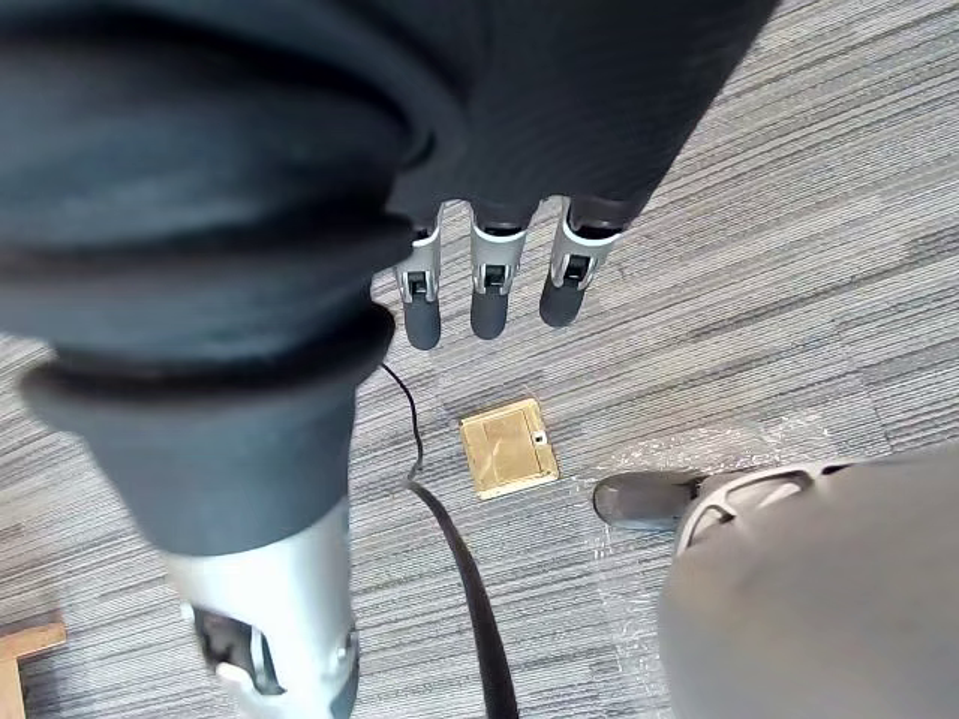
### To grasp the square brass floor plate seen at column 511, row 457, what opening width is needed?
10.6 cm

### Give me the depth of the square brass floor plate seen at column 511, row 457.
57.7 cm

